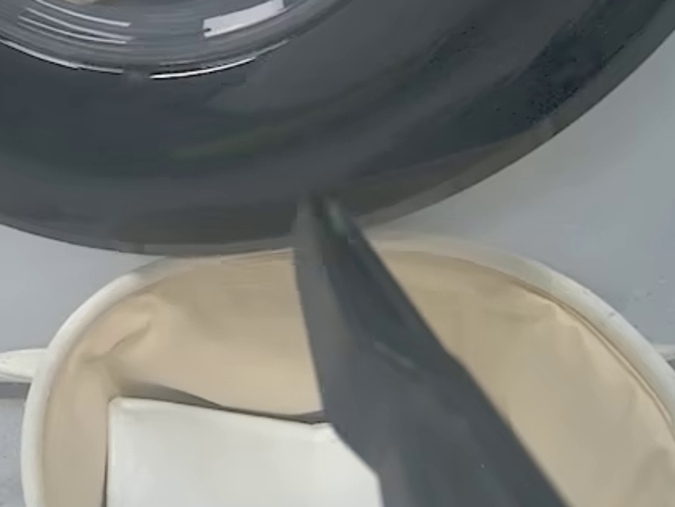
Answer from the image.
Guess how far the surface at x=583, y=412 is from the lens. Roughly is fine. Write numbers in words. forty-six centimetres
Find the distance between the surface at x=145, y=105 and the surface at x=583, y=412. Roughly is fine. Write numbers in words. twenty-eight centimetres
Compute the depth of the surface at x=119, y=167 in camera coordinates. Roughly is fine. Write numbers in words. forty centimetres
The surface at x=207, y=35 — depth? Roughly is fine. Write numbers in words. forty centimetres
